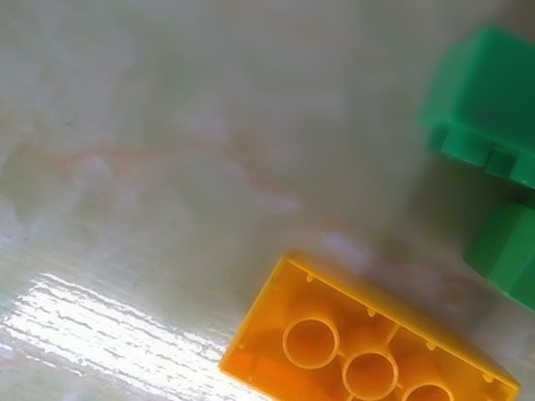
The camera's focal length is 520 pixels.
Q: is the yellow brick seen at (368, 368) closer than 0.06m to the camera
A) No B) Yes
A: A
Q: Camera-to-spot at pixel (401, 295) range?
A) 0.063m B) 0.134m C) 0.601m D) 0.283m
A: B
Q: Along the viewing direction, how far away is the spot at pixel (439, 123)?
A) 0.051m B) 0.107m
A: B
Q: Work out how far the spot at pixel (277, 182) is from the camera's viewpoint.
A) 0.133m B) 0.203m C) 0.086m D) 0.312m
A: A
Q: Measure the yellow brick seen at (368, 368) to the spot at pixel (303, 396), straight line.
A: 0.017m.
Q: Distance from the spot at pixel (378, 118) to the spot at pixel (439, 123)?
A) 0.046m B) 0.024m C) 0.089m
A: B
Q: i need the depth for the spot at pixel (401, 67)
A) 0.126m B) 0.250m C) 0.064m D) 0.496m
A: A
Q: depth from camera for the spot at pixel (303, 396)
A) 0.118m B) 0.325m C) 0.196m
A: A
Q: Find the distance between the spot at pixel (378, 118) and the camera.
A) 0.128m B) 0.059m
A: A
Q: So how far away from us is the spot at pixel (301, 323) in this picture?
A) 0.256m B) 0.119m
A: B
